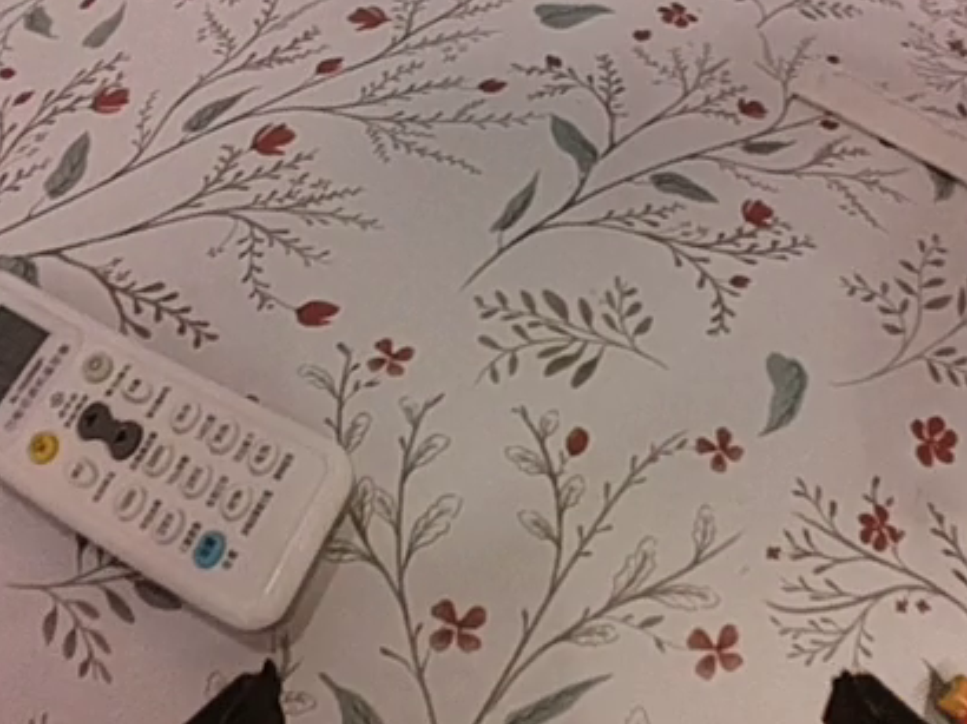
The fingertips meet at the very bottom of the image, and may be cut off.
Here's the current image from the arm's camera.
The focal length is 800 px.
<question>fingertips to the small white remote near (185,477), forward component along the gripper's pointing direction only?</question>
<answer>72 millimeters.</answer>
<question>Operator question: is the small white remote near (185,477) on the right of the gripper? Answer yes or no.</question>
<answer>No.</answer>
